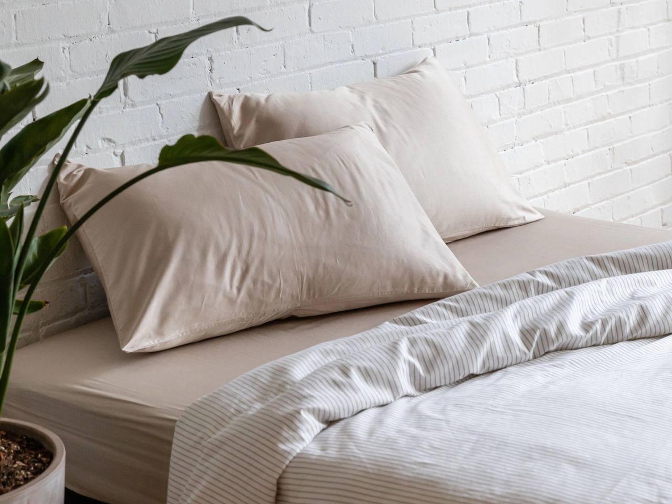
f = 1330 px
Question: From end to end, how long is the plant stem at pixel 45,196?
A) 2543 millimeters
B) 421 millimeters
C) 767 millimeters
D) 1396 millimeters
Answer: B)

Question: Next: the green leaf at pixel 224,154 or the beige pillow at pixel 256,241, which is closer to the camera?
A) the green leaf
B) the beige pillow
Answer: A)

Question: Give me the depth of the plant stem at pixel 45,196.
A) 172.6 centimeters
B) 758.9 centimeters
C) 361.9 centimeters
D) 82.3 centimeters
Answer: A)

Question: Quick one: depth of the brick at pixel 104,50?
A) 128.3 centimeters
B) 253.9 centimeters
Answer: B)

